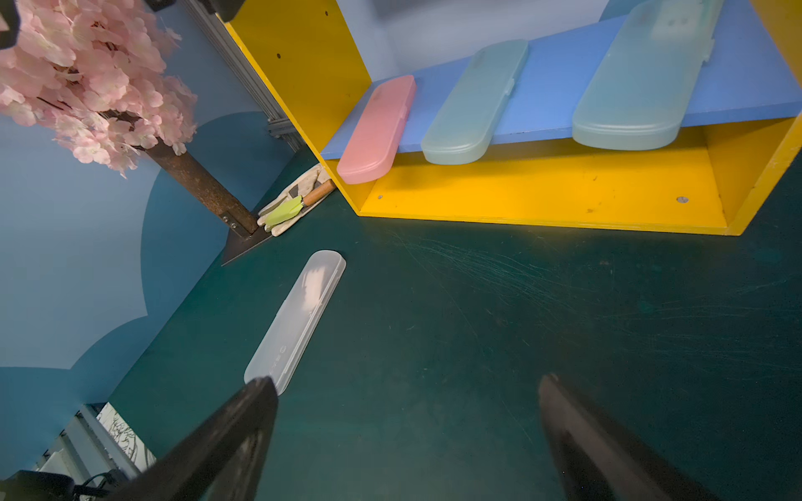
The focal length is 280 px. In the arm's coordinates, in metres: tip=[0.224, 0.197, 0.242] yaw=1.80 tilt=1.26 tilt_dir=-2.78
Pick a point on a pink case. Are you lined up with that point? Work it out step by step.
Pink case: pixel (369, 155)
Spot straight below the gripper: (509, 480)
Offset right in the image ~ -0.081 m
Offset up in the image ~ 0.294 m
Image right, in the arm's axes = (cos(yaw), sin(yaw)) = (cos(1.80), sin(1.80)) = (-0.227, 0.974)
Image up, in the arm's axes = (-sin(yaw), cos(yaw)) = (-0.974, -0.227)
Move = offset right * image right + offset up * image up = -0.081 * (-0.227, 0.974) + 0.294 * (-0.974, -0.227) = (-0.268, -0.146) m
New position = tip + move = (0.224, 0.197) + (-0.268, -0.146) = (-0.044, 0.051) m
Distance to move = sqrt((-0.268)**2 + (-0.146)**2) = 0.305 m
Lined up (within 0.02 m)? 0.305 >= 0.02, so no
